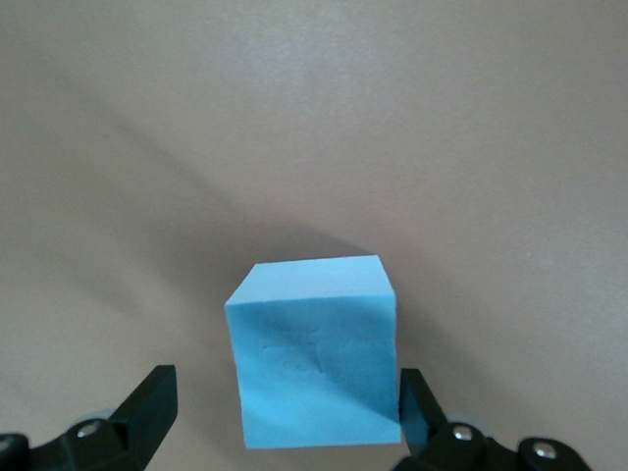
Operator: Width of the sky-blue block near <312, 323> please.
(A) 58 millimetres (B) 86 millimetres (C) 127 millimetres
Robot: (A) 58 millimetres
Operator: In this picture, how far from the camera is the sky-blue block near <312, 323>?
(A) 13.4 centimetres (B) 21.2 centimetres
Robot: (A) 13.4 centimetres
